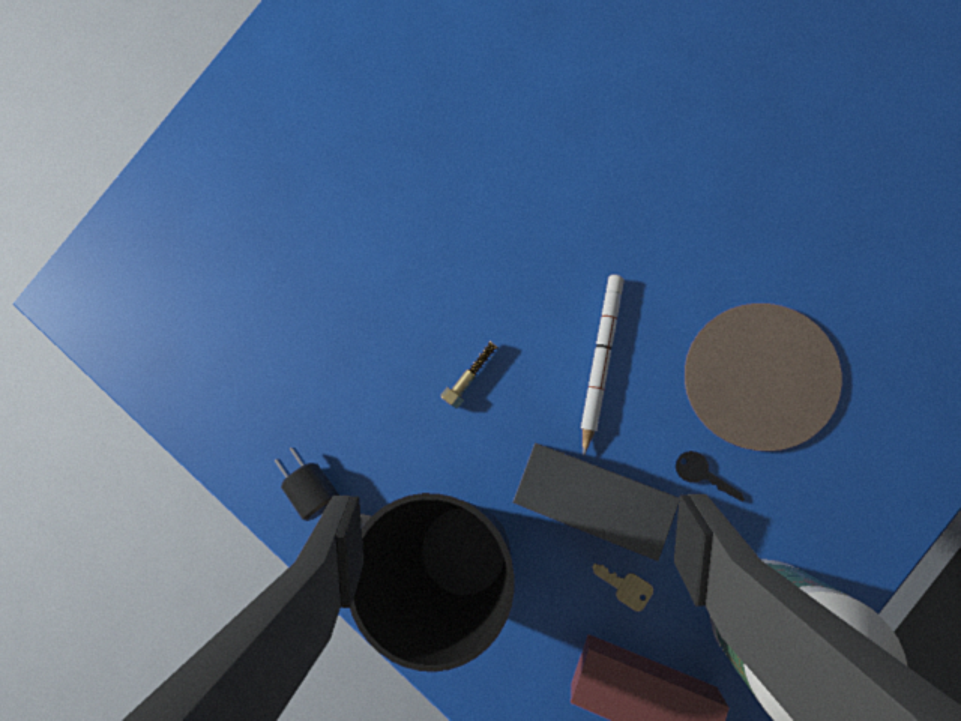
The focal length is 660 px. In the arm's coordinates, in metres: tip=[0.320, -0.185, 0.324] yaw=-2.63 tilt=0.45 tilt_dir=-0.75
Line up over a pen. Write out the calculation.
Pen: at (601, 359)
Where the gripper would land: (553, 486)
Gap right in the picture ~ 0.032 m
Gap up in the picture ~ 0.079 m
Picture right, in the arm's axes = (cos(yaw), sin(yaw)) = (cos(-2.63), sin(-2.63)) = (-0.872, -0.490)
Picture up, in the arm's axes = (-sin(yaw), cos(yaw)) = (0.490, -0.872)
Move = gap right * picture right + gap up * picture up = 0.032 * (-0.872, -0.490) + 0.079 * (0.490, -0.872) = (0.011, -0.085) m
Goal = tip + move = (0.320, -0.185) + (0.011, -0.085) = (0.331, -0.270) m
Distance to move = sqrt(0.011**2 + (-0.085)**2) = 0.086 m
Lined up before the move (within 0.02 m)? 0.086 >= 0.02, so no
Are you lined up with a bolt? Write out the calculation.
Bolt: at (467, 377)
Where the gripper would land: (553, 486)
Gap right in the picture ~ -0.054 m
Gap up in the picture ~ 0.068 m
Picture right, in the arm's axes = (cos(yaw), sin(yaw)) = (cos(-2.63), sin(-2.63)) = (-0.872, -0.490)
Picture up, in the arm's axes = (-sin(yaw), cos(yaw)) = (0.490, -0.872)
Move = gap right * picture right + gap up * picture up = -0.054 * (-0.872, -0.490) + 0.068 * (0.490, -0.872) = (0.080, -0.033) m
Goal = tip + move = (0.320, -0.185) + (0.080, -0.033) = (0.400, -0.218) m
Distance to move = sqrt(0.080**2 + (-0.033)**2) = 0.087 m
Lined up (within 0.02 m)? 0.087 >= 0.02, so no
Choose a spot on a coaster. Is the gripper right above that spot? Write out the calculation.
Coaster: at (763, 377)
Where the gripper would land: (553, 486)
Gap right in the picture ~ 0.130 m
Gap up in the picture ~ 0.064 m
Picture right, in the arm's axes = (cos(yaw), sin(yaw)) = (cos(-2.63), sin(-2.63)) = (-0.872, -0.490)
Picture up, in the arm's axes = (-sin(yaw), cos(yaw)) = (0.490, -0.872)
Move = gap right * picture right + gap up * picture up = 0.130 * (-0.872, -0.490) + 0.064 * (0.490, -0.872) = (-0.082, -0.120) m
Goal = tip + move = (0.320, -0.185) + (-0.082, -0.120) = (0.238, -0.305) m
Distance to move = sqrt((-0.082)**2 + (-0.120)**2) = 0.145 m
Lined up (within 0.02 m)? 0.145 >= 0.02, so no
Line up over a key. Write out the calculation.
Key: at (626, 588)
Where the gripper would land: (553, 486)
Gap right in the picture ~ 0.042 m
Gap up in the picture ~ -0.062 m
Picture right, in the arm's axes = (cos(yaw), sin(yaw)) = (cos(-2.63), sin(-2.63)) = (-0.872, -0.490)
Picture up, in the arm's axes = (-sin(yaw), cos(yaw)) = (0.490, -0.872)
Move = gap right * picture right + gap up * picture up = 0.042 * (-0.872, -0.490) + (-0.062) * (0.490, -0.872) = (-0.067, 0.033) m
Goal = tip + move = (0.320, -0.185) + (-0.067, 0.033) = (0.253, -0.152) m
Distance to move = sqrt((-0.067)**2 + 0.033**2) = 0.075 m
Lined up before the move (within 0.02 m)? 0.075 >= 0.02, so no
